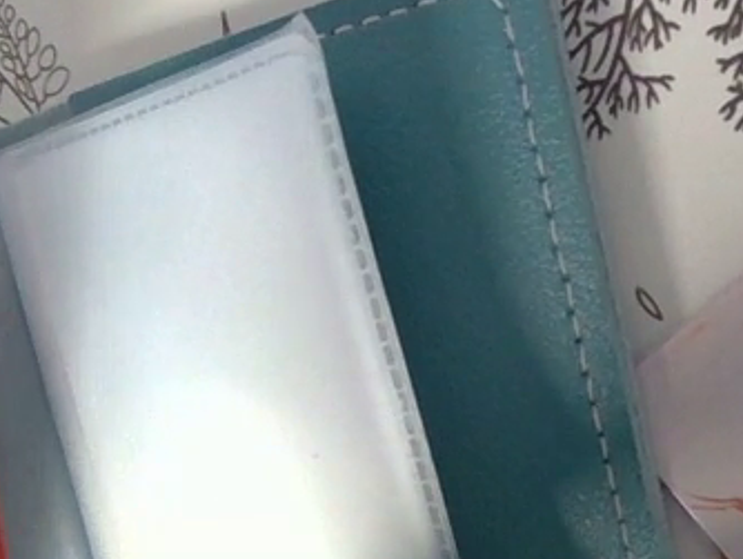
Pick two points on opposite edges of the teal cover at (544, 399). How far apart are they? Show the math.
Real size ≈ 2.1 cm
Edges: (428, 432), (627, 376)
Size in pixels = √((627 − 428)² + (432 − 376)²) = 207 px
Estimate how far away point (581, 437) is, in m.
0.091
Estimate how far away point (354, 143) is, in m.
0.093
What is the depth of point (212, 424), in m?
0.108
